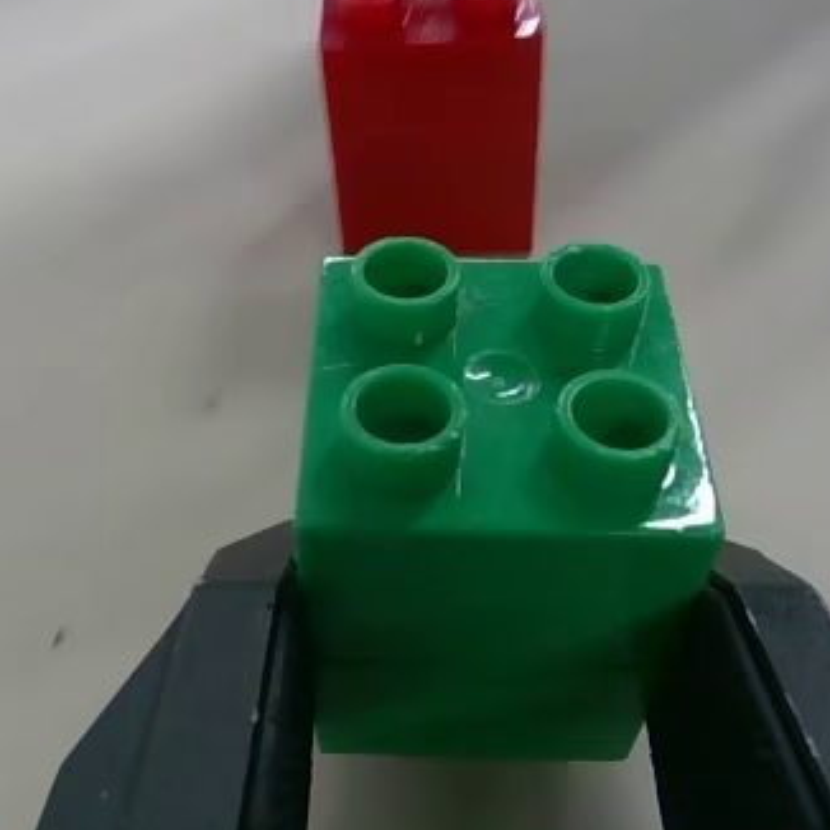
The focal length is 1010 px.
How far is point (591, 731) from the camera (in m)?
0.094
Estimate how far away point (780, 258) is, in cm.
16.4
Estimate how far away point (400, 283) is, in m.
0.095
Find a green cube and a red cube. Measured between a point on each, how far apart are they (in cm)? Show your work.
Green cube: pixel (510, 513), depth: about 7.7 cm
Red cube: pixel (431, 31), depth: about 14.2 cm
Gap across the image: about 6.7 cm
Depth gap = 14.2 - 7.7 = 6.5 cm
Straight-line distance = sqrt(gap across the image^2 + depth gap^2) = sqrt(6.7^2 + 6.5^2) = 9.3 cm
